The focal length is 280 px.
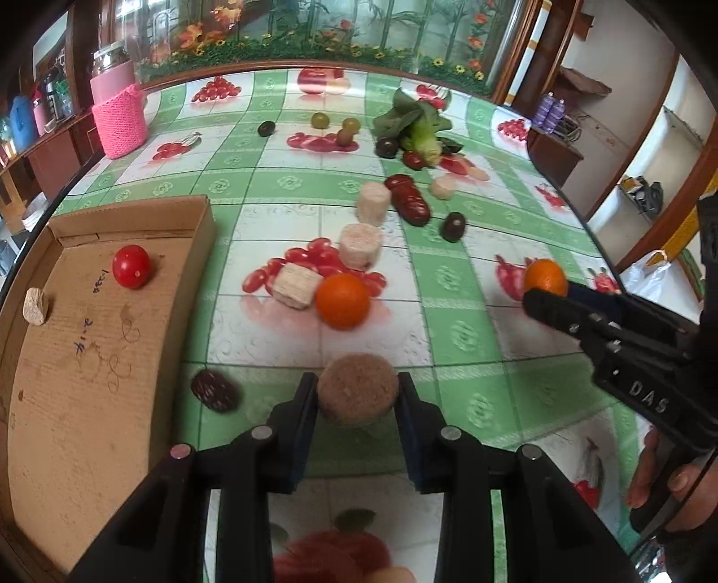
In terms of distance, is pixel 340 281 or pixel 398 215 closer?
pixel 340 281

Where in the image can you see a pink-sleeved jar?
(119, 112)

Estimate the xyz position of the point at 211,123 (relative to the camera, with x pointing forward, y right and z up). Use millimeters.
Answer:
(298, -212, 274)

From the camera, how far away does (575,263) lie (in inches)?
10.29

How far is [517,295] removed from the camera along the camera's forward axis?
208mm

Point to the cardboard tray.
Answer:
[90, 359]

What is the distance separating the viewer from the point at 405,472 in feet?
0.412

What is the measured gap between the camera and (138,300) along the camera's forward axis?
0.473ft

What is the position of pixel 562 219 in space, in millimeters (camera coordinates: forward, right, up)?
(318, 320, 138)

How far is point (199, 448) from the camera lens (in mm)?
113

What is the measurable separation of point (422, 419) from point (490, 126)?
55.7 centimetres

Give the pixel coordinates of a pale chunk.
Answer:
(36, 306)

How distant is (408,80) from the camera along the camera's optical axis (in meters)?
0.346

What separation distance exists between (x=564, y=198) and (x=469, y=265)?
1.155 feet

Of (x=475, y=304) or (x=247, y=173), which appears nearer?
(x=475, y=304)

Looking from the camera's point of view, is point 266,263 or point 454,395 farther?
point 266,263

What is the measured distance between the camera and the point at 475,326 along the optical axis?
0.182 m

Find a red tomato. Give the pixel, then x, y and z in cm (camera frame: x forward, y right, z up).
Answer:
[131,266], at (13.3, -14.3, 2.8)

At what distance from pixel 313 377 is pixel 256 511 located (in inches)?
2.51

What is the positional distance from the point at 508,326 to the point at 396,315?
0.303 feet

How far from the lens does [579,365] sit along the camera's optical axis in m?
0.182

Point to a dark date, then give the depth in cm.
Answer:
(214, 390), 12.0 cm
